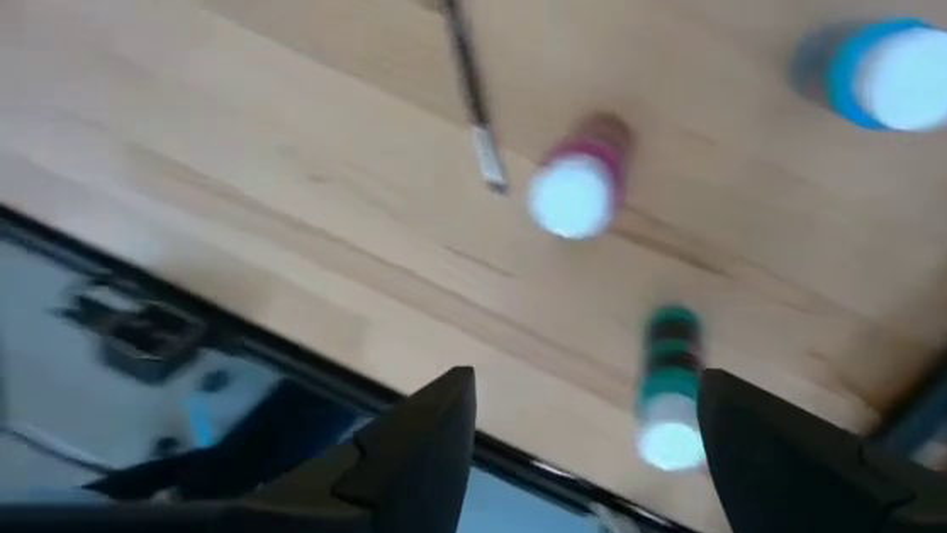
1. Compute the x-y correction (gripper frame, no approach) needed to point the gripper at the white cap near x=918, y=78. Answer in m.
right: 0.096, then up: 0.059
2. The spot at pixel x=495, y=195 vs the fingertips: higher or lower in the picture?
higher
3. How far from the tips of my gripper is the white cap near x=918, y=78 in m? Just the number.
0.132
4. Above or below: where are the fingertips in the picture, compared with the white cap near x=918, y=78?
below
